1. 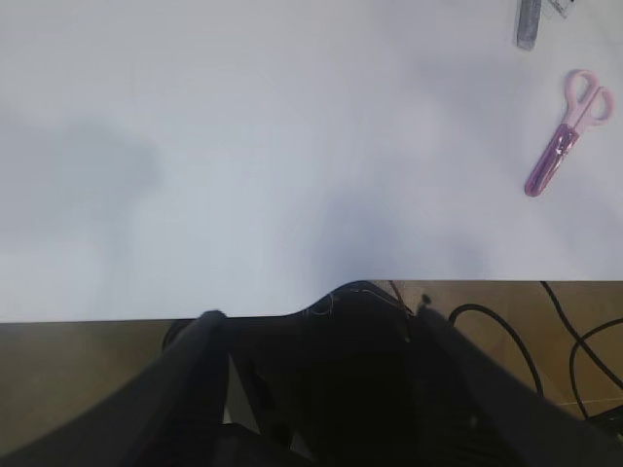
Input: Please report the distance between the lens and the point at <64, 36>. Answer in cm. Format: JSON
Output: {"value_cm": 30}
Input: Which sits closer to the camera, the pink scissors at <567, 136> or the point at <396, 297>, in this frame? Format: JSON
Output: {"value": "pink scissors at <567, 136>"}
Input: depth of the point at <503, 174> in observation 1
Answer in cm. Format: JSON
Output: {"value_cm": 40}
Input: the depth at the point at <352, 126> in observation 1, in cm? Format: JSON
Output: {"value_cm": 36}
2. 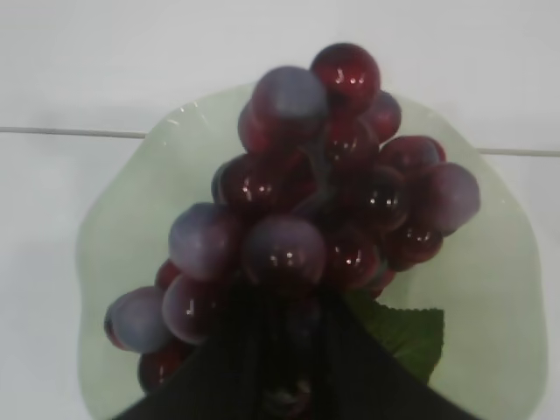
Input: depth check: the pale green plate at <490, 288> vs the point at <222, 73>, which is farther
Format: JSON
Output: {"value": "point at <222, 73>"}
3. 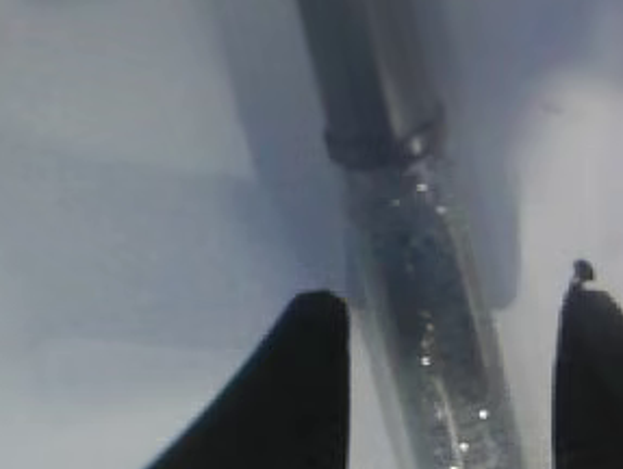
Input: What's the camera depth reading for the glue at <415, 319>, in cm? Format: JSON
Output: {"value_cm": 13}
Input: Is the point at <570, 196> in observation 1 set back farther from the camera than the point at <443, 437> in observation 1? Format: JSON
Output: {"value": true}
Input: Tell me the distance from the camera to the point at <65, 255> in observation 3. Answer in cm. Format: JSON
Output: {"value_cm": 13}
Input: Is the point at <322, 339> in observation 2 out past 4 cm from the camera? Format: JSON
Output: {"value": true}
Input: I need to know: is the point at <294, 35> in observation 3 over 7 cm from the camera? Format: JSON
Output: {"value": true}
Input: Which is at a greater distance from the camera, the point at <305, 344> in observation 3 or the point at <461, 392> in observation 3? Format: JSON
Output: {"value": "point at <461, 392> in observation 3"}
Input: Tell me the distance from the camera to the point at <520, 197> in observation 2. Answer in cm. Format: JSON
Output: {"value_cm": 28}
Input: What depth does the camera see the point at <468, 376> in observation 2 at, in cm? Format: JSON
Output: {"value_cm": 24}
